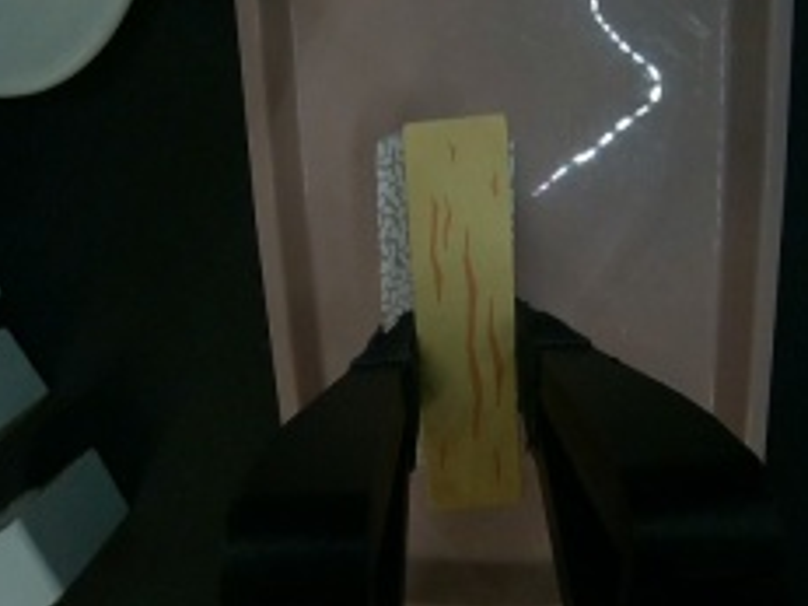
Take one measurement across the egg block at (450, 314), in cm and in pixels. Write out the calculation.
Physical span ≈ 2.2 cm
Edges: (417, 317), (511, 311)
Span in pixels = √((511 − 417)² + (317 − 311)²) = 94 px
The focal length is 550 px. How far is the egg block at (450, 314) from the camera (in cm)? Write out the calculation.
Distance from the camera = focal length × physical span / span in pixels = 550 × 2.2 / 94 = 12.9 cm
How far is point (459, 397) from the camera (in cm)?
13.0
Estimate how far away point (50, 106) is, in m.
0.18
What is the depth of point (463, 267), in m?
0.13
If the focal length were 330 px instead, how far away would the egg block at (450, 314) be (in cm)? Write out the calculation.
Distance from the camera = focal length × physical span / span in pixels = 330 × 2.2 / 94 = 7.7 cm
